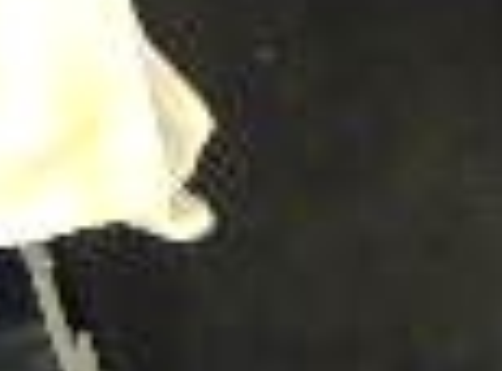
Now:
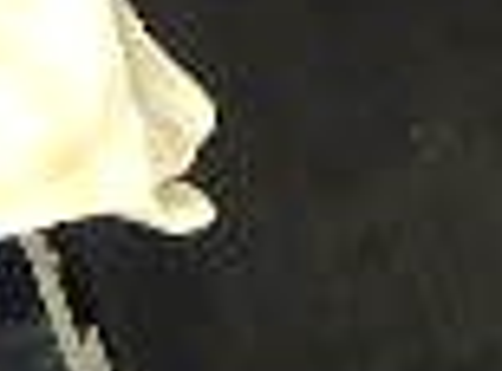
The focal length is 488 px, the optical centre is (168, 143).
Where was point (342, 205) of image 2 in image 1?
[334, 212]
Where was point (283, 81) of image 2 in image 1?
[279, 89]
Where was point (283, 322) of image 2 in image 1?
[273, 327]
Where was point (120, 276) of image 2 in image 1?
[115, 280]
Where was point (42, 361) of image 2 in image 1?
[37, 362]
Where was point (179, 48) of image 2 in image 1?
[178, 52]
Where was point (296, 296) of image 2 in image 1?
[287, 301]
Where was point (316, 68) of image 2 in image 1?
[311, 76]
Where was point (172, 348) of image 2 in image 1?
[163, 351]
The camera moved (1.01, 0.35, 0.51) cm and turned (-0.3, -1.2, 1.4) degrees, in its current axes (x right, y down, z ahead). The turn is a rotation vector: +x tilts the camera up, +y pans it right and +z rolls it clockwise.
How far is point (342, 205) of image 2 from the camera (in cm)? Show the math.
Match in image 1: (334, 212)
Lens distortion: too large to triangulate
Estimated depth ≈ 83.7 cm
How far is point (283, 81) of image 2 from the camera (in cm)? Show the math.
Match in image 1: (279, 89)
Lens distortion: small
Corrected for the turn = (279, 89) rotated by (0.3, 1.2, -1.4) degrees = (288, 83)
Shift in x = 288 − 283 = 5 px, too small to triangulate
Estimated depth ≈ 82.4 cm
